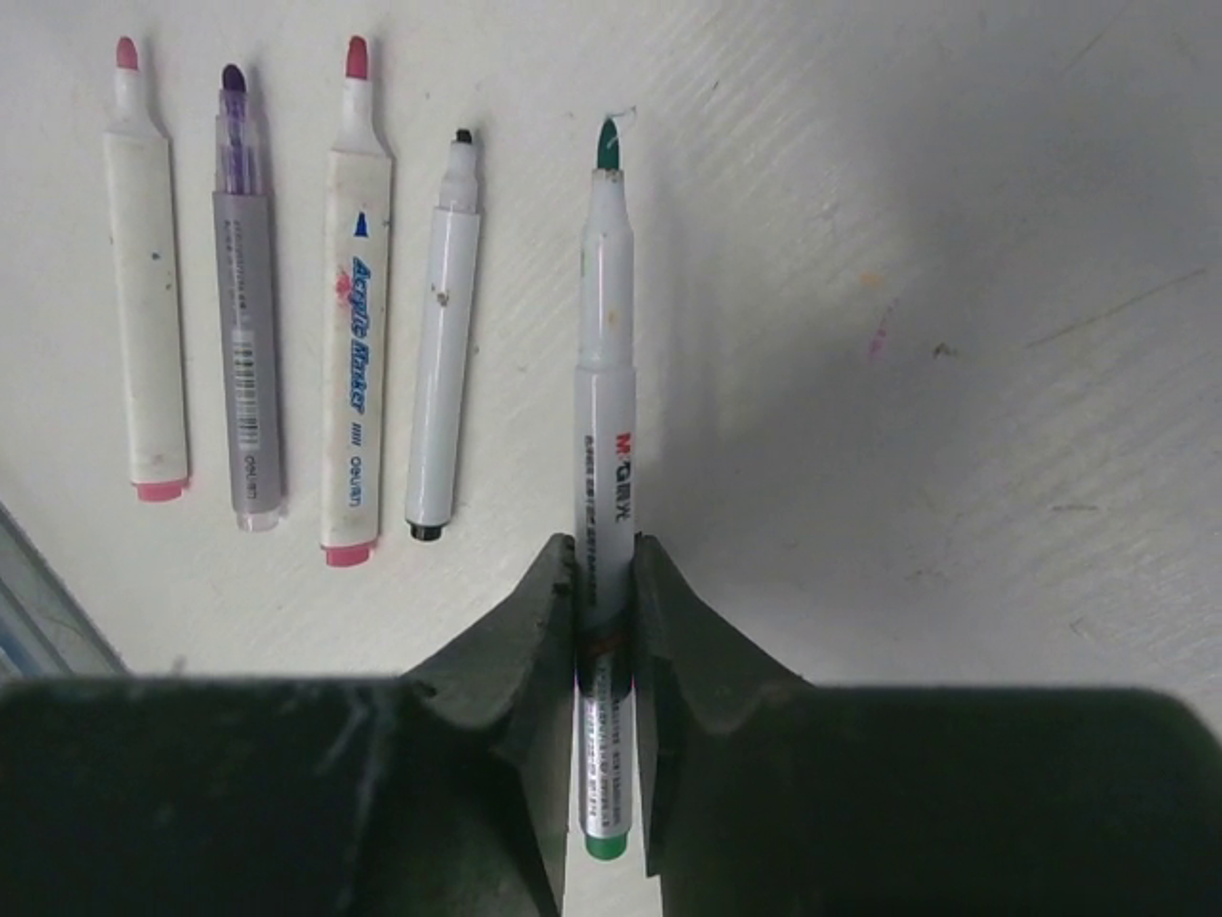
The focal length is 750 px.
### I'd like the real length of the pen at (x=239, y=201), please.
I make the pen at (x=239, y=201) about 0.105 meters.

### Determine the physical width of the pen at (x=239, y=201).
My estimate is 0.011 meters.

